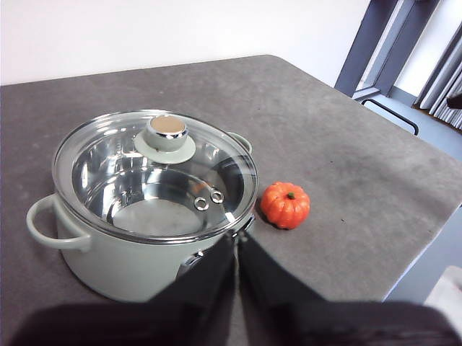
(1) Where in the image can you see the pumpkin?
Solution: 286,205
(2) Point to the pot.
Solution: 130,267
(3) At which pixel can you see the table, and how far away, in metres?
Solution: 338,166, 0.73 meters
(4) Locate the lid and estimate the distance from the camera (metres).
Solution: 156,177, 0.50 meters
